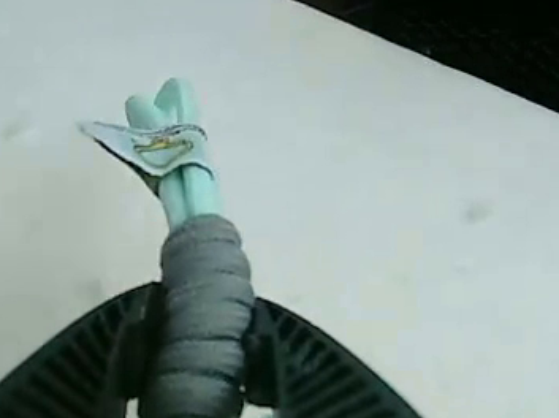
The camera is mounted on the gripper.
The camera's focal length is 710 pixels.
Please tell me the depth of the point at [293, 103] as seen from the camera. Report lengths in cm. Approx. 46.2 cm.
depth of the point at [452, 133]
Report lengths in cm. Approx. 45.4 cm.
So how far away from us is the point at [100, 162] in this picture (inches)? Approx. 16.8 in.
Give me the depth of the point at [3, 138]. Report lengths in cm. Approx. 43.3 cm.
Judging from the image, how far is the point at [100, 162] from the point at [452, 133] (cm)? Approx. 21.9 cm.
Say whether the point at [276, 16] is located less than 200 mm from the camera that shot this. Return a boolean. False
